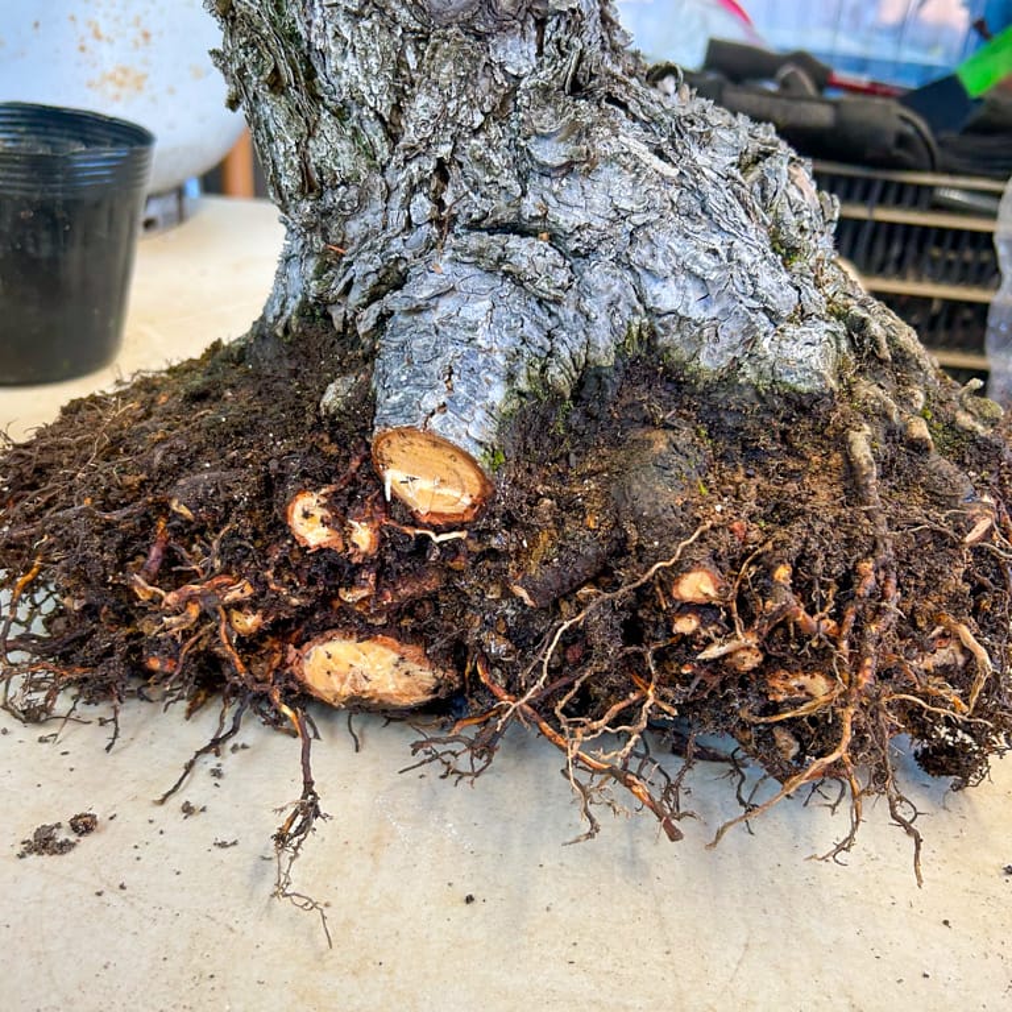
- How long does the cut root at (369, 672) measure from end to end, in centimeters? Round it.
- My estimate is 4 centimeters.
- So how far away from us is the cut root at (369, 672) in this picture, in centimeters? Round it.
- It's 35 centimeters away.
